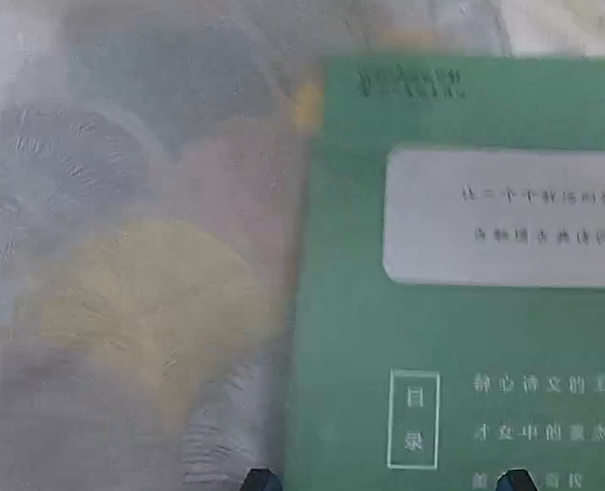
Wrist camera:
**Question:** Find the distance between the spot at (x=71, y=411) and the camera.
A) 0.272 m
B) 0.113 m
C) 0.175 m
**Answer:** B

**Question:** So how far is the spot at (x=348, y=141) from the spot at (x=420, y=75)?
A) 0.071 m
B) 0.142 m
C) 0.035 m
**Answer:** C

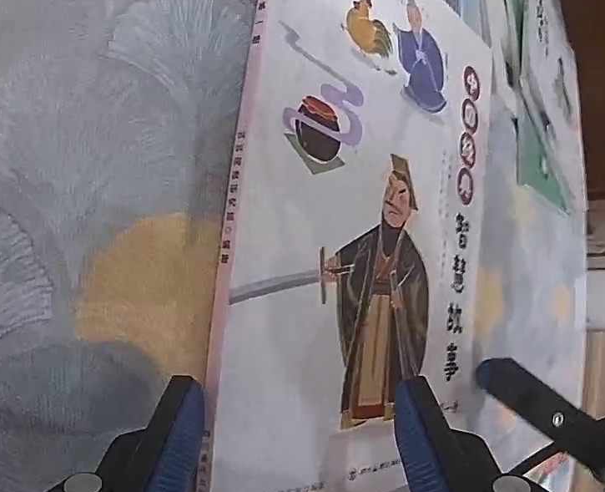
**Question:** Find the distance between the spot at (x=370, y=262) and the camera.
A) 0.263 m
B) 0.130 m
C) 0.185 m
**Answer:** C

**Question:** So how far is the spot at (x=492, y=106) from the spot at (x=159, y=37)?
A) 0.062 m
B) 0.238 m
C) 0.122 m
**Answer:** B

